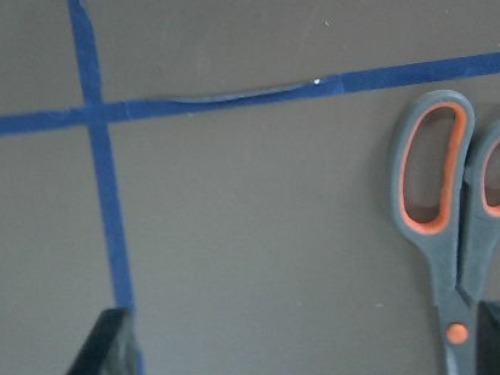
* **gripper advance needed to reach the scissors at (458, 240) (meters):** 0.119
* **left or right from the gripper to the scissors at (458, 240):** right
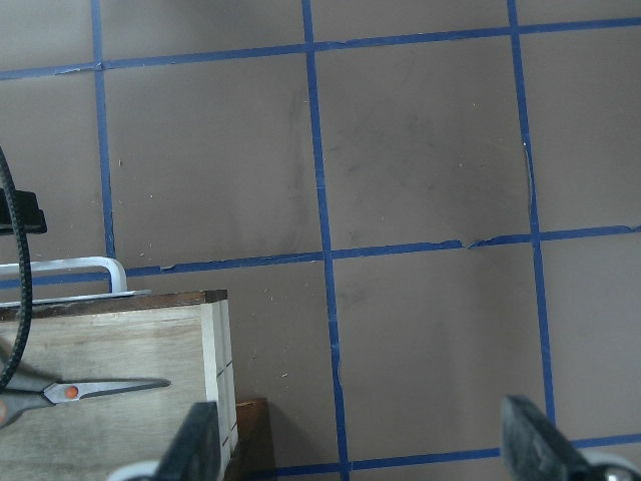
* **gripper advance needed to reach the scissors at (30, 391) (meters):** 0.218
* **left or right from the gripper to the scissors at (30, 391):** left
